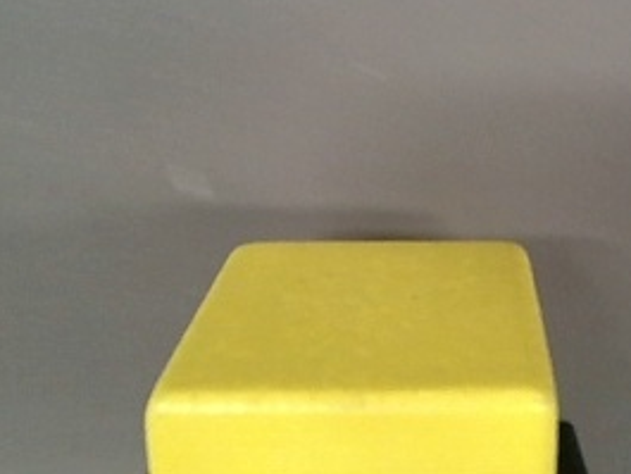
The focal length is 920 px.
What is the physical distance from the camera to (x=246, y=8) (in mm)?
177

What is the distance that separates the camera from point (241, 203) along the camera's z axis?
19.0 centimetres

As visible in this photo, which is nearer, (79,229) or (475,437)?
(475,437)

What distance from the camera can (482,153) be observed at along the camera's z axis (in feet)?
0.577

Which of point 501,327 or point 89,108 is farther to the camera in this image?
point 89,108

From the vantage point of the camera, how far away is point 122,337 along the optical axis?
8.10 inches

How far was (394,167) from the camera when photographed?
0.181 meters

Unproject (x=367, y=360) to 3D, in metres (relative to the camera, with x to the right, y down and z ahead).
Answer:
(0.007, 0.016, 0.122)

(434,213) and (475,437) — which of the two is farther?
(434,213)

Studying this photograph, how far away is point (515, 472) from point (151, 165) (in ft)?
0.347

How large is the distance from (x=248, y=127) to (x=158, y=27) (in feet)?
0.085

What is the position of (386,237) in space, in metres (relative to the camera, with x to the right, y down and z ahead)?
(0.015, 0.000, 0.186)

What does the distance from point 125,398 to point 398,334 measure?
0.100 metres

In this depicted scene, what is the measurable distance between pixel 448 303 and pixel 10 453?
0.127 m

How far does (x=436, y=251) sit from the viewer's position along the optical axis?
15.5 centimetres

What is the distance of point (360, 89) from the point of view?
17.7 cm

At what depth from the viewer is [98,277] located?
0.202 m

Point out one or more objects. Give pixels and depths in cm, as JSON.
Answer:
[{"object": "yellow block", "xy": [355, 384], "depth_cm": 11.7}]
